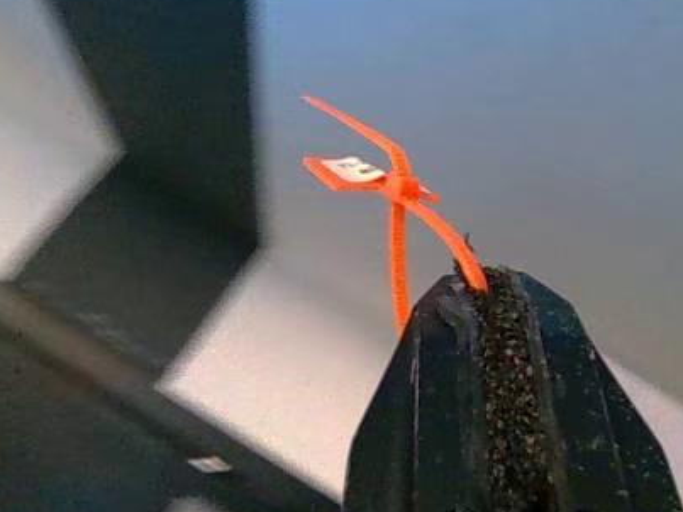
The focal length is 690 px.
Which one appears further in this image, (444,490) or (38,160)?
(38,160)

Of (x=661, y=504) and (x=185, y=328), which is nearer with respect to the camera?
(x=661, y=504)

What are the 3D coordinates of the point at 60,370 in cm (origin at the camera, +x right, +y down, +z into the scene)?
(-38.0, 15.5, 100.3)

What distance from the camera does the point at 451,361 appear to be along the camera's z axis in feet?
0.26

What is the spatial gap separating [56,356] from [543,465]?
3.358ft

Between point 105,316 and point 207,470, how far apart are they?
247 mm

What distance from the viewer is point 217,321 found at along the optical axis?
3.052ft

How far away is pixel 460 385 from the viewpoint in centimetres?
7.7

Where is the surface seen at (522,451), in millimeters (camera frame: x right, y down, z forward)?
(19, 20, 70)

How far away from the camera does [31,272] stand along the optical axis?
3.260 feet

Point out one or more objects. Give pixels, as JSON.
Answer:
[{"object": "tie", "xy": [394, 199]}]

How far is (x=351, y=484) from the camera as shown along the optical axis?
7.3 centimetres

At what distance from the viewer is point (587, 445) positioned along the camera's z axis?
0.229 feet

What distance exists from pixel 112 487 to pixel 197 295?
0.977ft

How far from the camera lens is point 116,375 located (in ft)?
3.22

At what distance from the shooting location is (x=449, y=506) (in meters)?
0.07

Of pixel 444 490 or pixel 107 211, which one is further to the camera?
pixel 107 211
